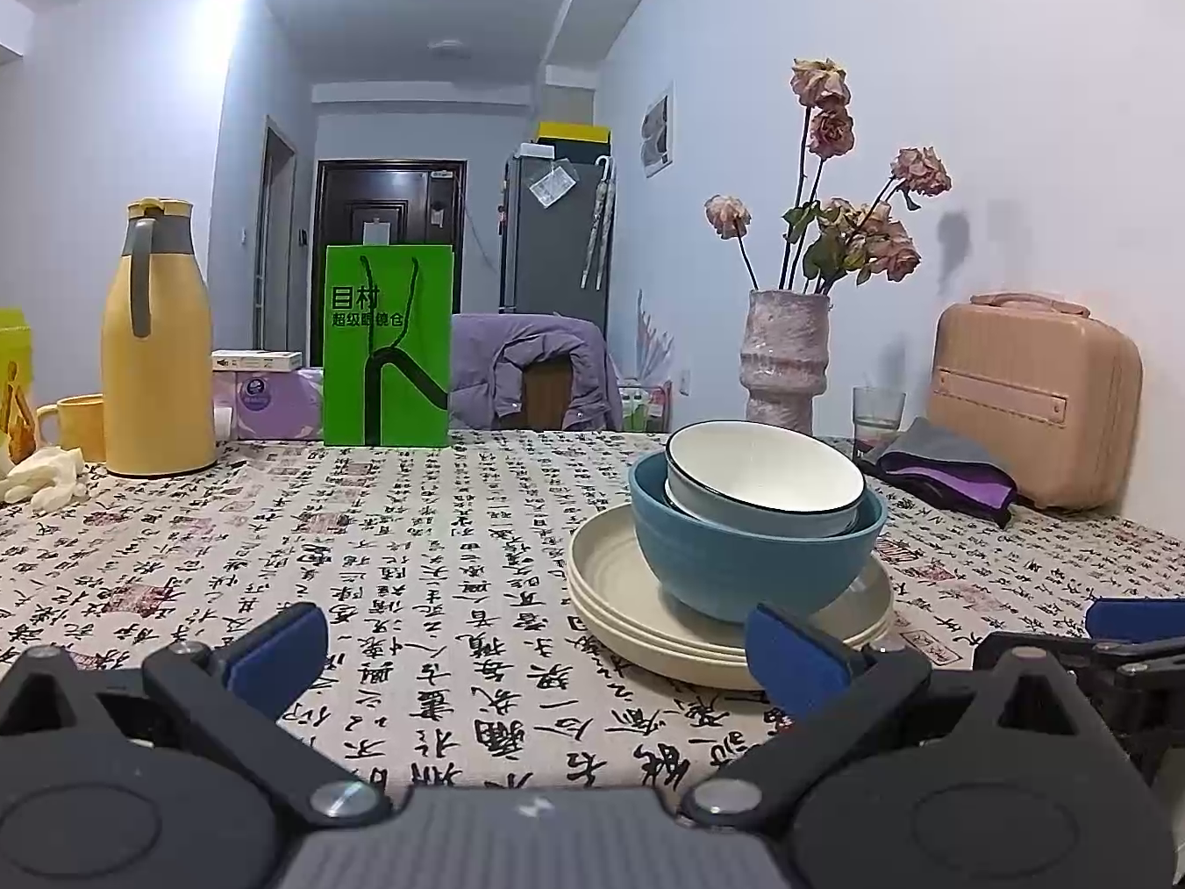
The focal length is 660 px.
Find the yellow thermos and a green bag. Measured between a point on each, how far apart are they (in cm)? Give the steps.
Yellow thermos: pixel (155, 354), depth ≈ 62.9 cm
Green bag: pixel (388, 344), depth ≈ 86.1 cm
Gap across the image ≈ 22.1 cm
Depth gap = 86.1 - 62.9 = 23.2 cm
Total distance = sqrt(gap across the image^2 + depth gap^2) = sqrt(22.1^2 + 23.2^2) = 32.0 cm
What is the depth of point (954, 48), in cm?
83.7
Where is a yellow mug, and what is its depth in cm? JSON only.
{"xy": [73, 424], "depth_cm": 68.3}
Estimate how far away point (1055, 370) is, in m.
0.597
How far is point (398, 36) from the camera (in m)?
3.642
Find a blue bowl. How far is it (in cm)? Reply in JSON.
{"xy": [752, 555], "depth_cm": 29.2}
